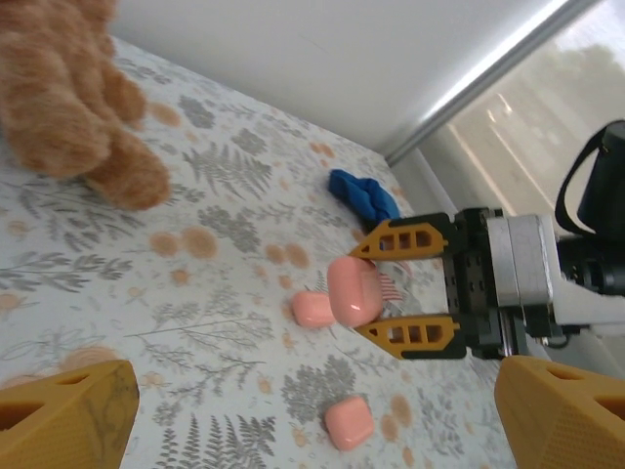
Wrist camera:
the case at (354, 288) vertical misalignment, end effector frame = Down by 58 mm.
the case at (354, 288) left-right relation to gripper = Right.
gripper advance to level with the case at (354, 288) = 128 mm.
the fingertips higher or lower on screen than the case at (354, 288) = Lower.
